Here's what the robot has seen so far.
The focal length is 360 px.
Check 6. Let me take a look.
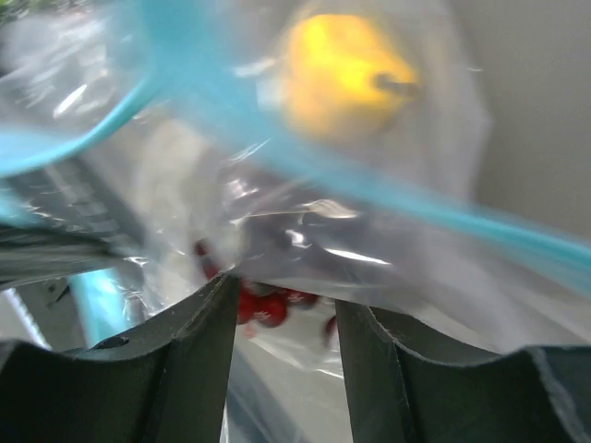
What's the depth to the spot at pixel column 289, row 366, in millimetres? approx. 242 millimetres
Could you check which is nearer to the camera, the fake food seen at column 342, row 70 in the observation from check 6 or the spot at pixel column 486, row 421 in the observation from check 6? the spot at pixel column 486, row 421 in the observation from check 6
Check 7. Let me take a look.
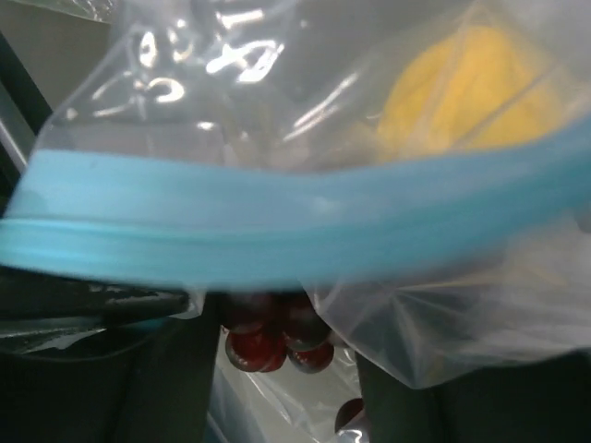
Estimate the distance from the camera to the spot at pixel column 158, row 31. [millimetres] approx. 206 millimetres
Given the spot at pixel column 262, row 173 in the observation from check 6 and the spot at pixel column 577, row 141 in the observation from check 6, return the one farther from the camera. the spot at pixel column 262, row 173 in the observation from check 6
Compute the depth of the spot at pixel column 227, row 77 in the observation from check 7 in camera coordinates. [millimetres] approx. 200 millimetres
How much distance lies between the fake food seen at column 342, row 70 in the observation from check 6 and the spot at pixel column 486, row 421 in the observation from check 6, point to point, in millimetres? approx. 193 millimetres
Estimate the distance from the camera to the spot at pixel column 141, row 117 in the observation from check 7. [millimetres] approx. 217 millimetres
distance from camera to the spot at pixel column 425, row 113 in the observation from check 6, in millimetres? approx. 203 millimetres
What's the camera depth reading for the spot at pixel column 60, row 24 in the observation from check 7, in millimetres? approx. 232 millimetres
